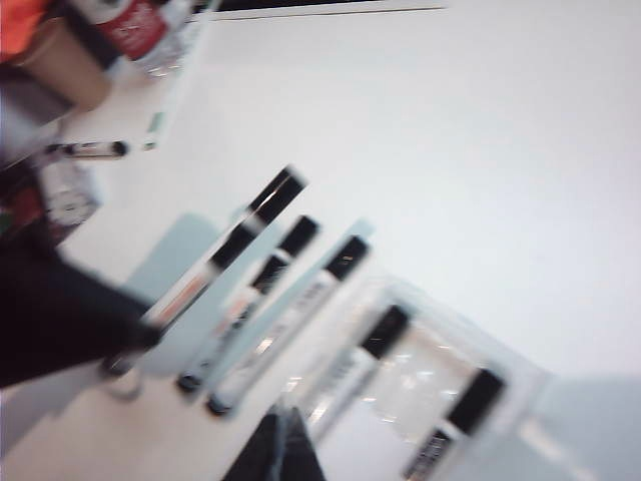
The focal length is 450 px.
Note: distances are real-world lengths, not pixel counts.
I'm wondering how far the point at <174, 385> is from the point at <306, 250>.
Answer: About 0.133 m
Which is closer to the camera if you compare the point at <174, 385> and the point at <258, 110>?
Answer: The point at <174, 385>
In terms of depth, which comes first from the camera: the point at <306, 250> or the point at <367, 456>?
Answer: The point at <367, 456>
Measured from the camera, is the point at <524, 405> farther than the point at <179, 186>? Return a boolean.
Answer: False
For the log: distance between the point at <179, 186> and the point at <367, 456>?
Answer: About 0.306 m
